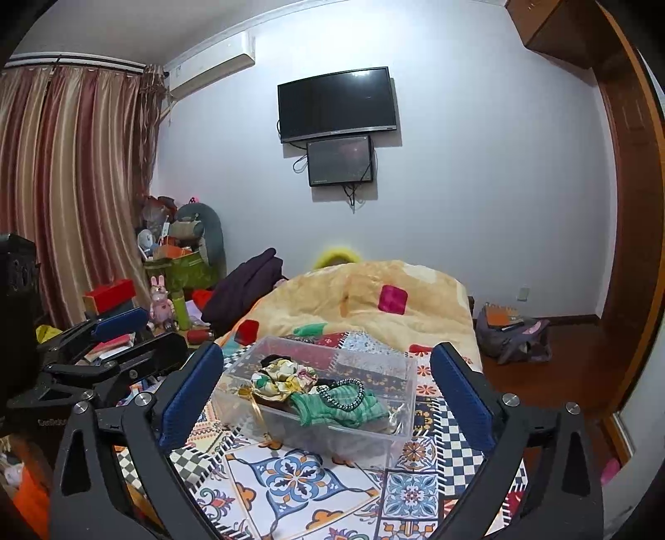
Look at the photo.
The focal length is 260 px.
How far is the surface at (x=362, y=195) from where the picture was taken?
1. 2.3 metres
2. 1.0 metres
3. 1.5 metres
3.
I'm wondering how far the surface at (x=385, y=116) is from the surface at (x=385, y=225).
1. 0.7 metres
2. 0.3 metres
1.
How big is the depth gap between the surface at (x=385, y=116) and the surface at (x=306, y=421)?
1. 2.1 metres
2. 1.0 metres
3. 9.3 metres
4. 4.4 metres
2.
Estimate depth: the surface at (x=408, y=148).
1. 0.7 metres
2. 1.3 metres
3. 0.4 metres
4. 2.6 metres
2.
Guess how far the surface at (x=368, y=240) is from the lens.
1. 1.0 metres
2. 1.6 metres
2.
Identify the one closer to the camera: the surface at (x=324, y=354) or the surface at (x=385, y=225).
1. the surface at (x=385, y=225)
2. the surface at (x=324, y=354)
2.
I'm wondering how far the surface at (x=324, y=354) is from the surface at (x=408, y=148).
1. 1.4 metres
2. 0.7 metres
1.
